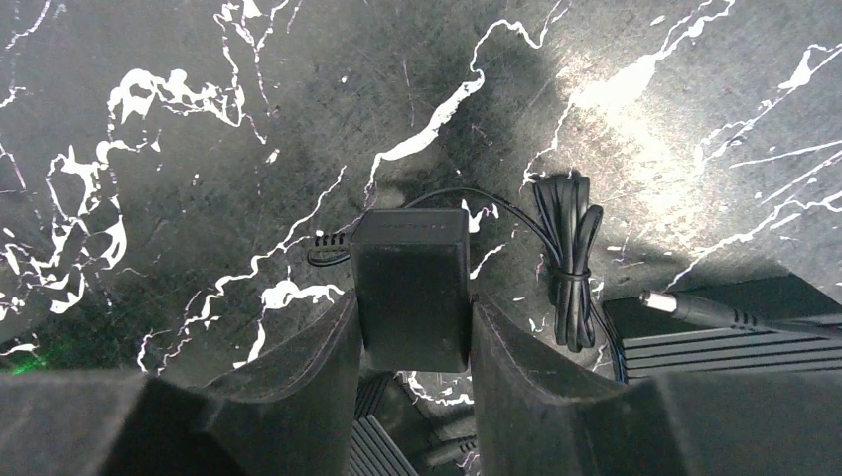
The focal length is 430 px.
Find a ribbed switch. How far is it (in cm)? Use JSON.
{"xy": [736, 342], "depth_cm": 13.7}
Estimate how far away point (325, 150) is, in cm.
17.3
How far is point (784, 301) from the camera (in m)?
0.140
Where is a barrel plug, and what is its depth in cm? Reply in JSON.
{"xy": [686, 306], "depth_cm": 13.0}
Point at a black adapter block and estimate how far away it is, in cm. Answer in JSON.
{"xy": [409, 260], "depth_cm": 12.2}
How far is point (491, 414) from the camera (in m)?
0.091
